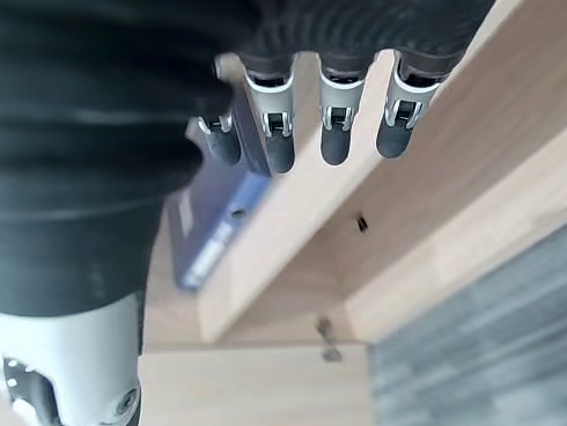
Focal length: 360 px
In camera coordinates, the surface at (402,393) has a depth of 75 centimeters.
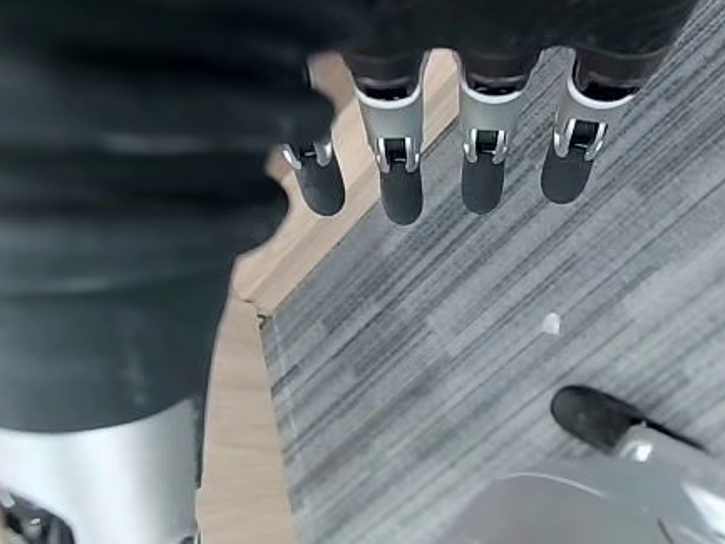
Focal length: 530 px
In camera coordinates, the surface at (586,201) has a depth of 68 centimeters.
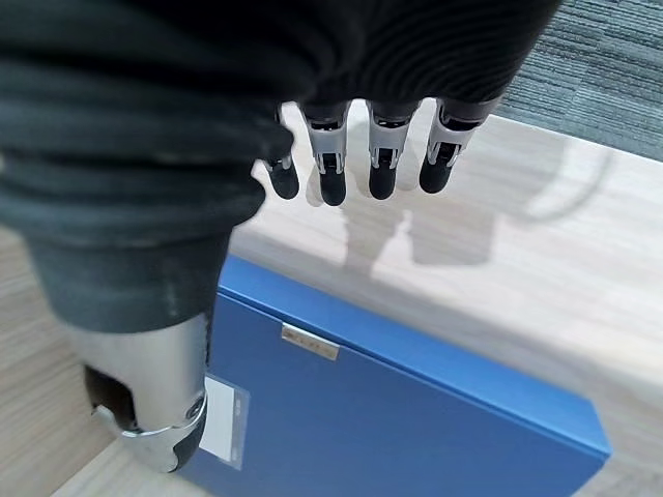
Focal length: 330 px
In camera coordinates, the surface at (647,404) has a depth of 21 centimeters.
